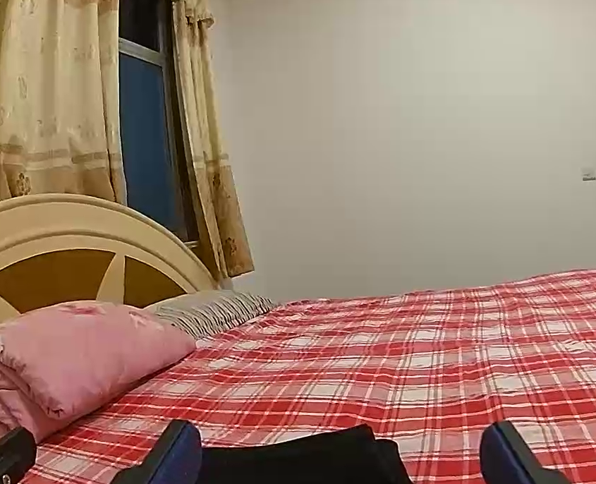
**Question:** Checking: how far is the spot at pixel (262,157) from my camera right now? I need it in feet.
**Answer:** 8.8 feet

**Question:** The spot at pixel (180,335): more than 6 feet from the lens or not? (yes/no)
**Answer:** no

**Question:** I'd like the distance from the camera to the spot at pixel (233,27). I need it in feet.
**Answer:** 9.0 feet

